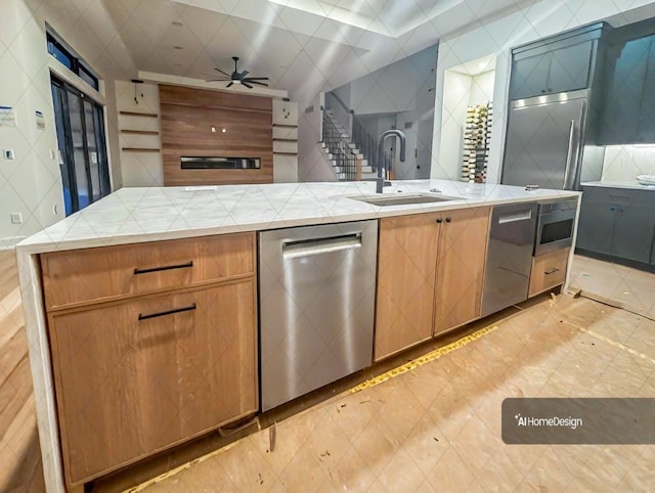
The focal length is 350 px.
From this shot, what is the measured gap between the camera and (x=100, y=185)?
6.93 m

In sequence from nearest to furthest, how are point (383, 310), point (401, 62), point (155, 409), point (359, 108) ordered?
point (155, 409) < point (383, 310) < point (401, 62) < point (359, 108)

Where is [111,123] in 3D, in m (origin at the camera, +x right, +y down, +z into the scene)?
(-4.52, -2.58, 7.34)

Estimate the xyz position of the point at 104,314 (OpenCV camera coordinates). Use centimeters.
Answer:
(-64, 20, 101)

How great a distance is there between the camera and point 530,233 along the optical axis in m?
2.31

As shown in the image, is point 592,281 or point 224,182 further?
point 224,182

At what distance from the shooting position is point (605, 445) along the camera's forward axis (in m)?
1.35

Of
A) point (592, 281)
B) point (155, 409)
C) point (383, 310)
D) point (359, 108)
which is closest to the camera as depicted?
point (155, 409)

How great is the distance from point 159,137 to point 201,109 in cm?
108

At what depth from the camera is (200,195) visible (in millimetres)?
1892

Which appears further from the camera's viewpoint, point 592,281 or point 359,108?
point 359,108

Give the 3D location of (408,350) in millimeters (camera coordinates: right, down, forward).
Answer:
(457, 583, 1972)

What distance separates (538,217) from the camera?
91.1 inches

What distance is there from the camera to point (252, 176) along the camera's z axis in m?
8.30

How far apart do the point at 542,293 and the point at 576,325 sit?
47cm

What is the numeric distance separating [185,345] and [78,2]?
15.0 ft

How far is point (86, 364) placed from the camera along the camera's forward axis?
3.30 feet

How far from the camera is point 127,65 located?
6355 mm

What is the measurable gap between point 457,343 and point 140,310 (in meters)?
1.73

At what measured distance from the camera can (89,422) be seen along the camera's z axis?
104cm

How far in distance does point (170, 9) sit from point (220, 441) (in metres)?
4.61

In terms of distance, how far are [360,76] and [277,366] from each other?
7049mm

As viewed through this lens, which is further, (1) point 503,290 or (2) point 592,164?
(2) point 592,164
